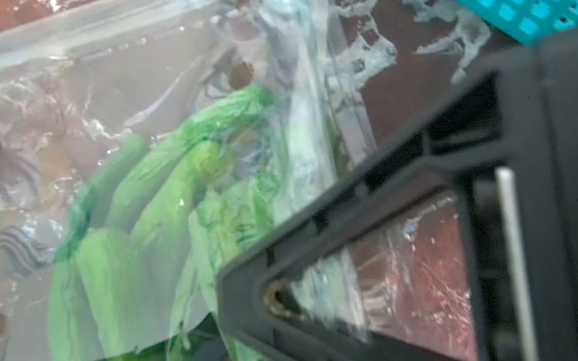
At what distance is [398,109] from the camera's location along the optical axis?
0.645 feet

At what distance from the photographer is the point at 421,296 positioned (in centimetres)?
17.4

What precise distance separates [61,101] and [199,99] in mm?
67

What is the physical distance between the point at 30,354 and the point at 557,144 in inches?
7.84

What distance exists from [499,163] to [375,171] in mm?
22

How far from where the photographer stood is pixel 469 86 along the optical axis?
0.064 m

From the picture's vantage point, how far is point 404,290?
6.88 inches

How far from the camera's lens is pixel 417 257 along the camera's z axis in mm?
178

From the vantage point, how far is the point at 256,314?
97mm

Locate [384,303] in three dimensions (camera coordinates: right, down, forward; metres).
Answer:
(0.040, 0.048, 0.174)

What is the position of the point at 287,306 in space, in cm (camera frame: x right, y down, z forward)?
(0.0, 2.8, 9.8)

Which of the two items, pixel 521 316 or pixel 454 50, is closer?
pixel 521 316

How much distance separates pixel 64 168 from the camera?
0.198 metres

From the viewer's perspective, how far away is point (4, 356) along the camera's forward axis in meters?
0.177

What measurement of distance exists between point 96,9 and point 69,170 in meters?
0.079

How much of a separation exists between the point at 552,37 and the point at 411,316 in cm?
13.5

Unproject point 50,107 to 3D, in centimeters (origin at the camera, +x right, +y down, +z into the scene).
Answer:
(-11.2, -3.2, 20.6)

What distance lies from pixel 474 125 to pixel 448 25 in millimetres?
161

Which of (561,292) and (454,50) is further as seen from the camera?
(454,50)

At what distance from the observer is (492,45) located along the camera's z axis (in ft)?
0.666
